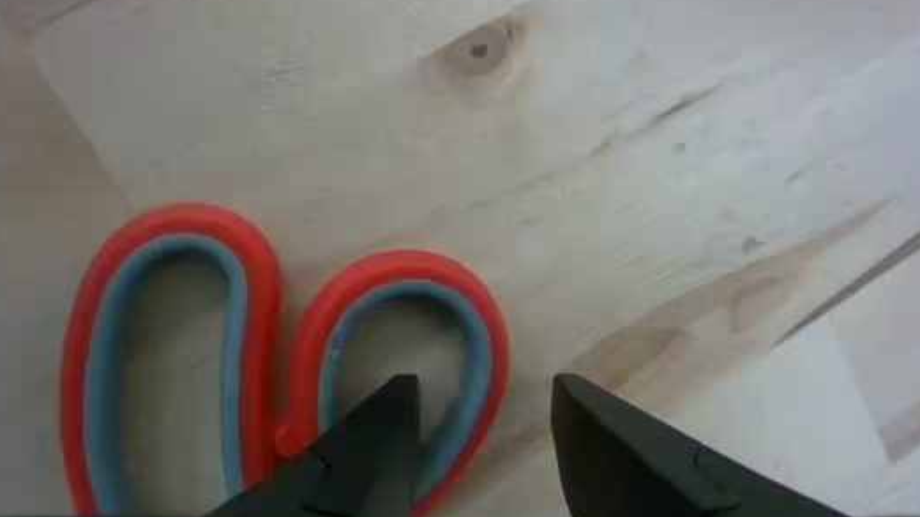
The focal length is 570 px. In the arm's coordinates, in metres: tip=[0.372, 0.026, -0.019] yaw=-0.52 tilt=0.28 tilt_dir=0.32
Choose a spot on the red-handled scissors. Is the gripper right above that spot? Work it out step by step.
Red-handled scissors: pixel (186, 228)
Where the gripper would land: (488, 396)
Gap right in the picture: about -0.051 m
Gap up in the picture: about 0.033 m
Picture right, in the arm's axes = (cos(yaw), sin(yaw)) = (cos(-0.52), sin(-0.52)) = (0.868, -0.497)
Picture up, in the arm's axes = (-sin(yaw), cos(yaw)) = (0.497, 0.868)
Move = gap right * picture right + gap up * picture up = -0.051 * (0.868, -0.497) + 0.033 * (0.497, 0.868) = (-0.028, 0.054) m
Target = tip + move = (0.372, 0.026) + (-0.028, 0.054) = (0.344, 0.080) m
Distance to move = sqrt((-0.028)^2 + 0.054^2) = 0.061 m
Lined up (within 0.02 m)? 0.061 >= 0.02, so no
